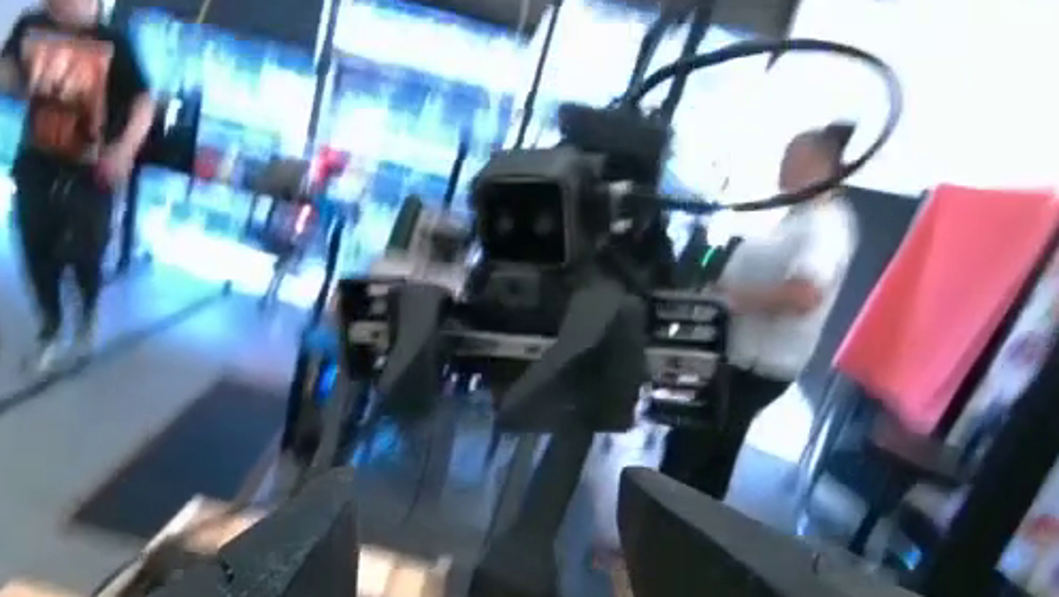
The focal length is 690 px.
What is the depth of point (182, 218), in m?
4.488
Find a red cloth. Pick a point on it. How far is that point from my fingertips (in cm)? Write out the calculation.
Where the fingertips would meet: at (493, 500), depth ≈ 11.0 cm
Red cloth: at (972, 246), depth ≈ 310.8 cm
Ahead = object depth - fingertip depth = 310.8 - 11.0 = 299.8 cm
Right of the fingertips ≈ 246.9 cm
Down from the fingertips ≈ -62.8 cm
Distance = sqrt(ahead^2 + right^2 + down^2) = sqrt(299.8^2 + 246.9^2 + (-62.8)^2) = 393.4 cm
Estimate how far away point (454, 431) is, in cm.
346.8
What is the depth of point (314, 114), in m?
4.246
